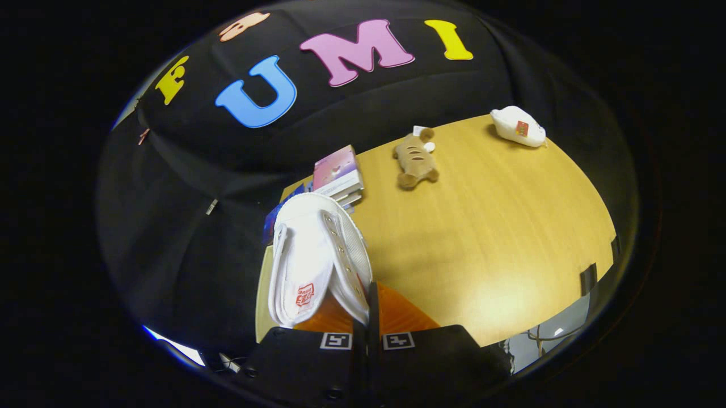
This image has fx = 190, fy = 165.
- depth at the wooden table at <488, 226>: 14 inches.
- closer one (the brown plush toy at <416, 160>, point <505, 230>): Point <505, 230>.
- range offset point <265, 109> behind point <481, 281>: 10 inches.
